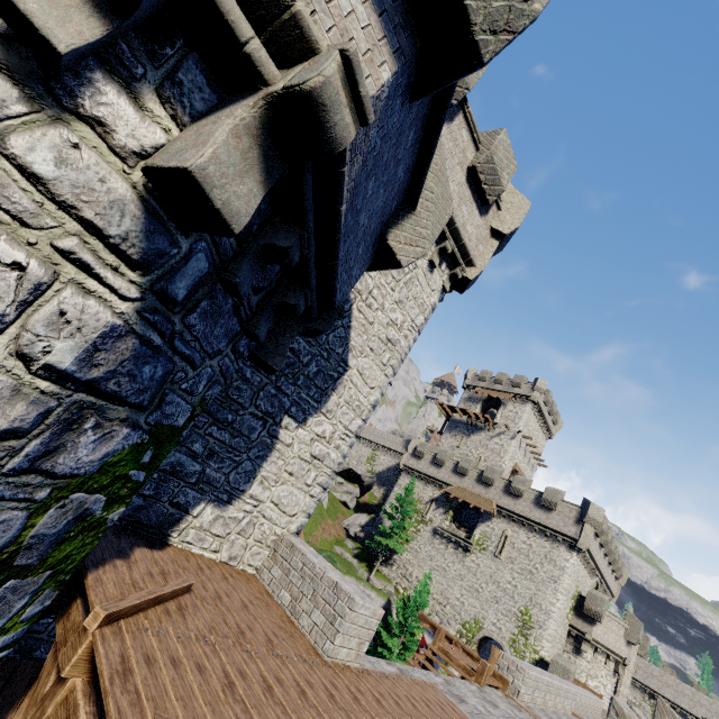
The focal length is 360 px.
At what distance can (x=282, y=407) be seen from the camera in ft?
25.5

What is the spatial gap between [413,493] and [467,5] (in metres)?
40.0

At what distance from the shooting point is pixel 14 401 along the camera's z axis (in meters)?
2.12

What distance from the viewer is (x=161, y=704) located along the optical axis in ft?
10.0

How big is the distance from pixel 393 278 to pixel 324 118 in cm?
737

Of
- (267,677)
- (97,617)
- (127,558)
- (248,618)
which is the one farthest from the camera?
(248,618)

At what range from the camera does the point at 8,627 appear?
324cm

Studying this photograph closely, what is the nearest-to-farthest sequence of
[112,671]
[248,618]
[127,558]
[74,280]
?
[74,280]
[112,671]
[127,558]
[248,618]

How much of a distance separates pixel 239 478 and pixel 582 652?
124 feet

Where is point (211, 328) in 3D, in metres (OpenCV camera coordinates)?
(-1.48, -0.31, 3.60)

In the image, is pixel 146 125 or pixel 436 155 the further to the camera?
pixel 436 155

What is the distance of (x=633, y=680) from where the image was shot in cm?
4709

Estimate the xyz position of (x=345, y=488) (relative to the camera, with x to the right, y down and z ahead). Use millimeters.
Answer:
(-1930, 17678, 49406)

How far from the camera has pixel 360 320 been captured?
9000 mm

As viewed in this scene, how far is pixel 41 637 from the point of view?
5.42 m

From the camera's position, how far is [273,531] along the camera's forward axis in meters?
8.00

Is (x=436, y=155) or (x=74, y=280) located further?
(x=436, y=155)

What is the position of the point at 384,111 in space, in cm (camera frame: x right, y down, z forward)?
(23, -227, 329)

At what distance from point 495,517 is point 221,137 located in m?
40.1

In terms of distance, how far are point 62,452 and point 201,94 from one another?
2.73 m

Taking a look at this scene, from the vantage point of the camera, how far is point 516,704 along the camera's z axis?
39.5 feet

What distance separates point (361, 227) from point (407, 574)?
39615 mm

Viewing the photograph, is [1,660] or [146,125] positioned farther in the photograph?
[1,660]
